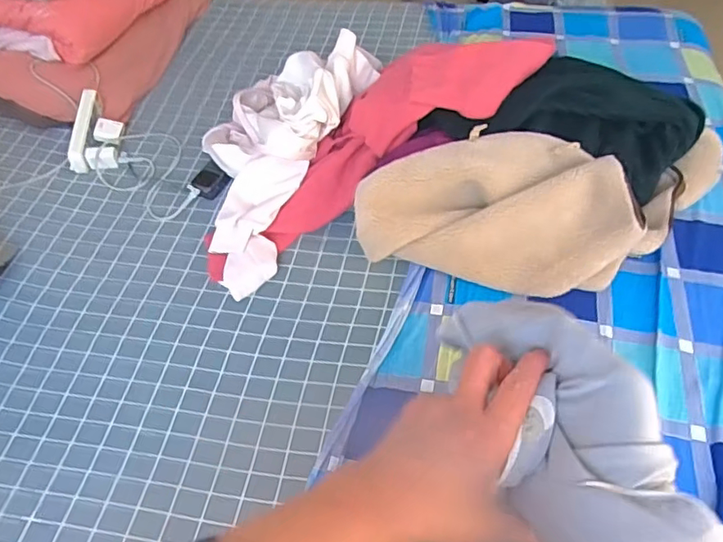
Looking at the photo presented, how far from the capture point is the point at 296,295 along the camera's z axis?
3.364ft

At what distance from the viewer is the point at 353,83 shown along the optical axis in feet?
3.868

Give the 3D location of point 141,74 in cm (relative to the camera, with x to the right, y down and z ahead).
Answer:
(-58.5, -52.0, 146.7)

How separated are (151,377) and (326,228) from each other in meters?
0.425

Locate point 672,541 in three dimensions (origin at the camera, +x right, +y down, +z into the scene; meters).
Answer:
(0.150, 0.130, 0.267)

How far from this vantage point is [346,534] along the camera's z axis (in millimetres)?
290

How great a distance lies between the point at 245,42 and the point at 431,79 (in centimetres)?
76.1

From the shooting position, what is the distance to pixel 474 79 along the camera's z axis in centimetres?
103.6

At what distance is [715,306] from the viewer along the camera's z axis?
0.958 metres

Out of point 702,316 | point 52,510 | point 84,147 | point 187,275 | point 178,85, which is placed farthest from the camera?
point 178,85

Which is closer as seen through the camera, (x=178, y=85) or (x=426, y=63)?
(x=426, y=63)

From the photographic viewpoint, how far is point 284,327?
3.243 ft

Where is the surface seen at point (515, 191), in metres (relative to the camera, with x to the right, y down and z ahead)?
(0.258, -0.134, 0.928)

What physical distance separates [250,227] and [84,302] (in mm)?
341

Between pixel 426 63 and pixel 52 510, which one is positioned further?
pixel 426 63

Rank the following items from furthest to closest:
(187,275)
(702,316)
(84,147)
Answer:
1. (84,147)
2. (187,275)
3. (702,316)

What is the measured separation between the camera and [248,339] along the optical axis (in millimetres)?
975

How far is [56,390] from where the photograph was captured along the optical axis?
0.934 metres

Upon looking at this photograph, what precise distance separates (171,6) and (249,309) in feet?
3.601

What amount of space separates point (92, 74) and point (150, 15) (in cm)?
29.7

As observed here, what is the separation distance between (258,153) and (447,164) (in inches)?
16.00

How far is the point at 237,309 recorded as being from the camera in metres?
1.009
